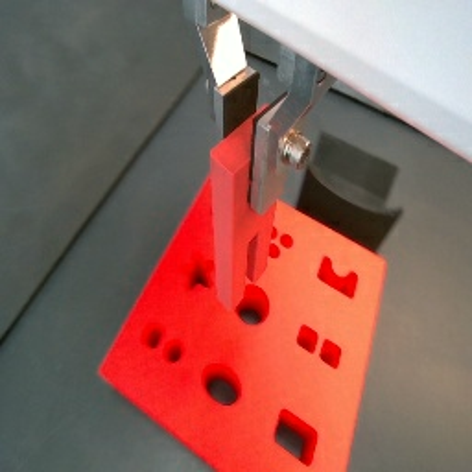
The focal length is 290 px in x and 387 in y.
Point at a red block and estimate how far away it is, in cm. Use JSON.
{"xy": [281, 371], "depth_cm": 27.7}
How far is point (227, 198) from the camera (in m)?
0.137
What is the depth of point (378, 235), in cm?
36.5
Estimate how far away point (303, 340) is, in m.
0.310
